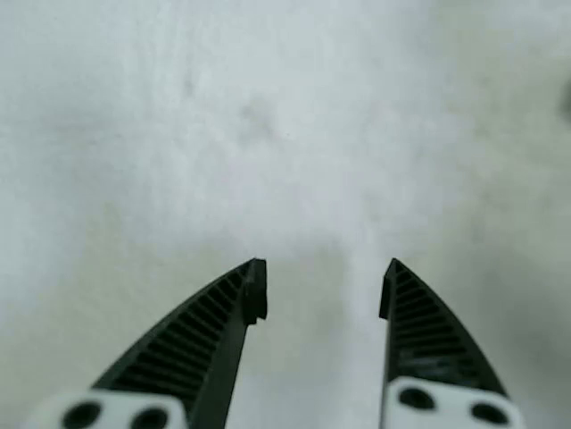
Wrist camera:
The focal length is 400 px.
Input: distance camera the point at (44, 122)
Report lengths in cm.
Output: ~18.6 centimeters
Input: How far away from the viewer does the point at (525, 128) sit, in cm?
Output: ~15.3 centimeters
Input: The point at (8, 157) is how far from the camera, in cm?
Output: ~18.5 centimeters
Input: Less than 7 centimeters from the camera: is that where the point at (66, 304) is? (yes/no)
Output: no
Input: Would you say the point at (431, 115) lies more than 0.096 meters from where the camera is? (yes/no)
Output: yes
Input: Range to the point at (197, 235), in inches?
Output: ~6.4 inches
